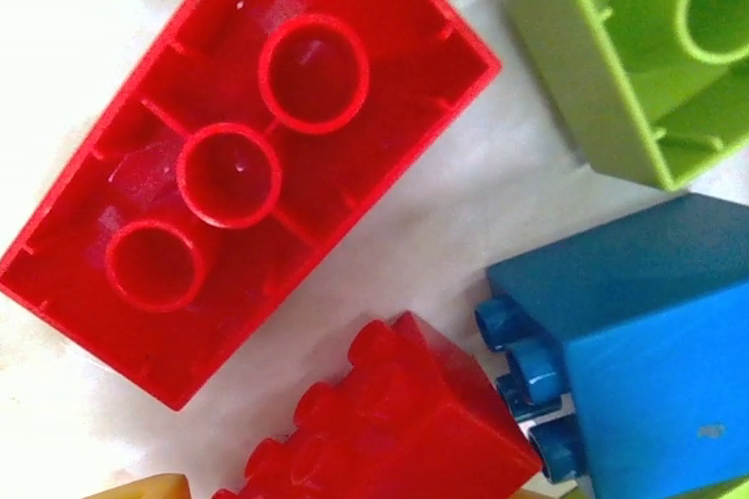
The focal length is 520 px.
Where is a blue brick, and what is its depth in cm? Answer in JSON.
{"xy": [632, 378], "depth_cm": 6.7}
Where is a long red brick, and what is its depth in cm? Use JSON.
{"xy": [246, 180], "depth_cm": 6.8}
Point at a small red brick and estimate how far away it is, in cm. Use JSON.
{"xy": [370, 481], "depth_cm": 7.4}
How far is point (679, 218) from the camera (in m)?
0.08
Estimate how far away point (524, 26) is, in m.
0.07
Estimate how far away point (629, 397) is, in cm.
6.8
